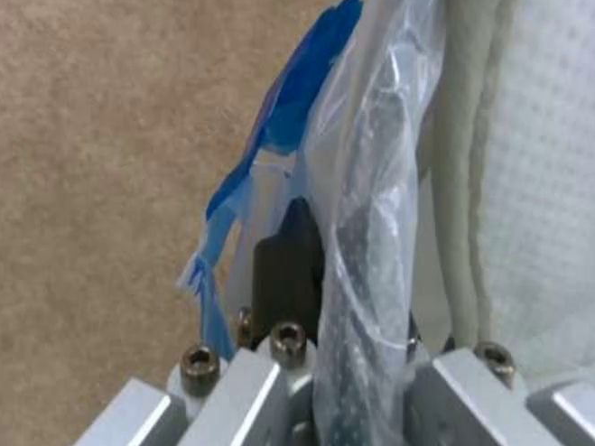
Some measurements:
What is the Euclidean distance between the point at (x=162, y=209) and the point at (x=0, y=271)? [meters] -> ~0.137 m
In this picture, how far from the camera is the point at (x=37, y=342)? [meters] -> ~0.338 m
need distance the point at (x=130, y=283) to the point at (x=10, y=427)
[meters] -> ~0.120 m
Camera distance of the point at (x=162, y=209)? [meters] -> ~0.400 m
